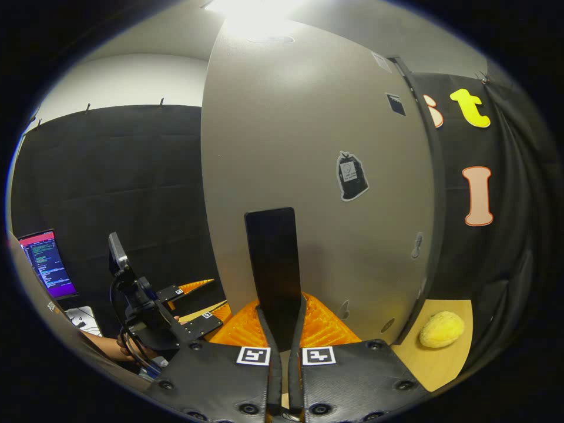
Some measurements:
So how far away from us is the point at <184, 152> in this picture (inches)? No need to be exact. 32 in
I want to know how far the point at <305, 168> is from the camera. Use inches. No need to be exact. 6 in
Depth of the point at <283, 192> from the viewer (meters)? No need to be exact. 0.15 m
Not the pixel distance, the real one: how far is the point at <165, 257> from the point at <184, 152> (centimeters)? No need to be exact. 59 cm
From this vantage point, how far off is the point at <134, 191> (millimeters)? 666 mm
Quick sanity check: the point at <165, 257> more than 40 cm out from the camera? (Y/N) Y
